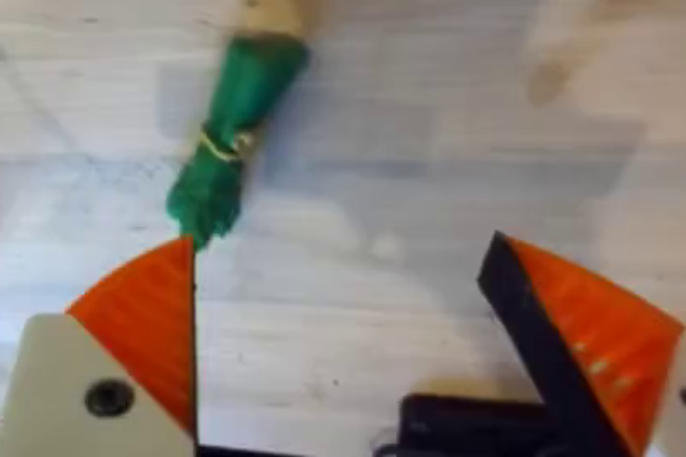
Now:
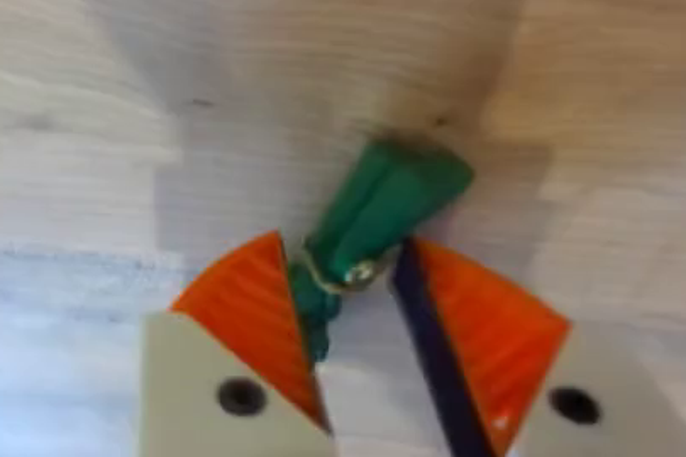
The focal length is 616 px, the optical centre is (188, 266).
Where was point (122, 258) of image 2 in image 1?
[76, 154]
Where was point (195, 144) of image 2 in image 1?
[97, 52]
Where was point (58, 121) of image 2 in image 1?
[8, 51]
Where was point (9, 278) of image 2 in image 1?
[8, 183]
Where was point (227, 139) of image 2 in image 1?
[117, 44]
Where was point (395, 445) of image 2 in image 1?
[331, 305]
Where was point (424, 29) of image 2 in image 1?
out of view
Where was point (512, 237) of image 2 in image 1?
[351, 89]
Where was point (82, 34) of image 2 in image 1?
out of view
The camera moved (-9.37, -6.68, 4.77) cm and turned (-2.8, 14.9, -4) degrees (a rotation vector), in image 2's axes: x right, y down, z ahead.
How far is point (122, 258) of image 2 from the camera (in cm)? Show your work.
Match in image 1: (76, 154)
Lens distortion: small
Corrected for the turn = (76, 154) rotated by (2.8, -14.9, 4) degrees = (-94, 97)
Shift in x = -94 - 122 = -216 px
Pixels from centre = -94 - 188 = -282 px
Depth = (focal length * move right - pixels from centre * move ahead) / shift = (616 * (-9.37) - (-282) * 4.77) / (-216) = (-5771.92 - (-1345.14)) / (-216) = -4426.78 / (-216) = 20.5 cm
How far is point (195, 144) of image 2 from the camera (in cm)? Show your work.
Match in image 1: (97, 52)
Lens distortion: small
Corrected for the turn = (97, 52) rotated by (2.8, -14.9, 4) degrees = (-62, -12)
Shift in x = -62 - 195 = -257 px
Pixels from centre = -62 - 188 = -250 px
Depth = (focal length * move right - pixels from centre * move ahead) / shift = (616 * (-9.37) - (-250) * 4.77) / (-257) = (-5771.92 - (-1192.5)) / (-257) = -4579.42 / (-257) = 17.8 cm
